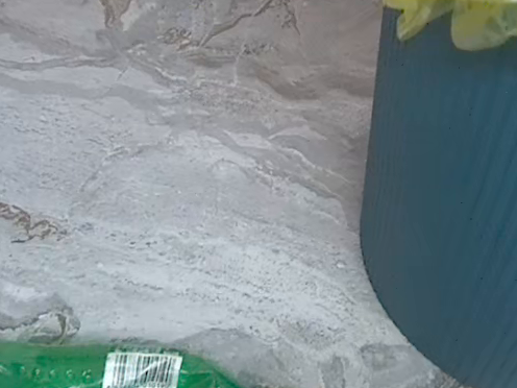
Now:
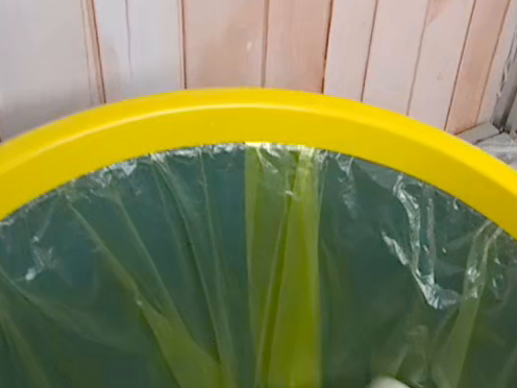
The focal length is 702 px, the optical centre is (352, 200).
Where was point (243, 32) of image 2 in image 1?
out of view
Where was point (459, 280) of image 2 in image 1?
out of view
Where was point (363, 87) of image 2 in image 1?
out of view
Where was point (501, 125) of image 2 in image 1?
out of view
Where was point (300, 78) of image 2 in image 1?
out of view
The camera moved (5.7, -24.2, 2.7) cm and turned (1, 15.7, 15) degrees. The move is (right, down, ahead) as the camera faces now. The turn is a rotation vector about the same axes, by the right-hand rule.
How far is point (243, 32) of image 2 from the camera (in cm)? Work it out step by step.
Same point in image 1: out of view, so can't triangulate
Depth by eye ≈ 56.3 cm
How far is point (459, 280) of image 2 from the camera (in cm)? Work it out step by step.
Same point in image 1: out of view, so can't triangulate
Depth by eye ≈ 30.3 cm
